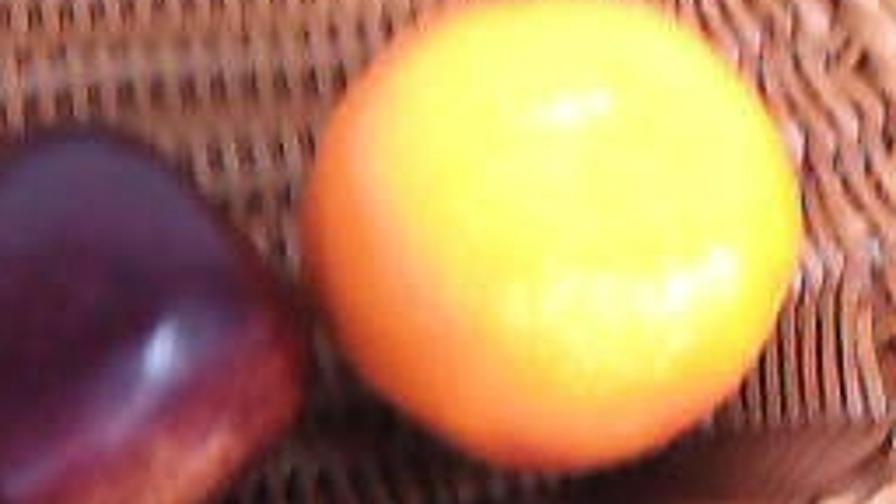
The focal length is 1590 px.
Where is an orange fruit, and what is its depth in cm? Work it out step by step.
Location: (554, 201)
Edges: (381, 56), (723, 397)
Apparent size = √((723 − 381)² + (397 − 56)²) = 483 px
Real size ≈ 7.3 cm
Depth = focal length × real size / apparent size = 1590 × 7.3 / 483 = 24.0 cm
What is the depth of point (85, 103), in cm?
28.1
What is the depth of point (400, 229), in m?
0.227
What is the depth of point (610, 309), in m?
0.224
